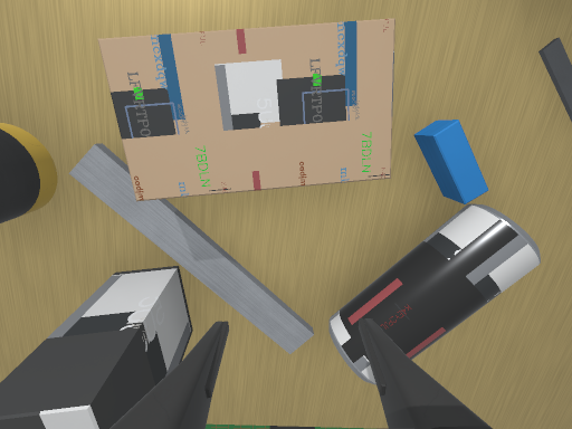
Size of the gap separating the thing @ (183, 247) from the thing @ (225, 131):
0.3 inches
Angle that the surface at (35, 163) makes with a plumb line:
1°
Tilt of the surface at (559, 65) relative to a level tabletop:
0°
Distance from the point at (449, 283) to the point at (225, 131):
6.1 inches
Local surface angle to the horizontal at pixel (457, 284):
26°
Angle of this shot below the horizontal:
73°
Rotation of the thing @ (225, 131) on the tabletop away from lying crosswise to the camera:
5°
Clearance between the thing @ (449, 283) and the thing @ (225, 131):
2.5 inches
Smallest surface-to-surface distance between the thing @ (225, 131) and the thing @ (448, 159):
1.4 inches
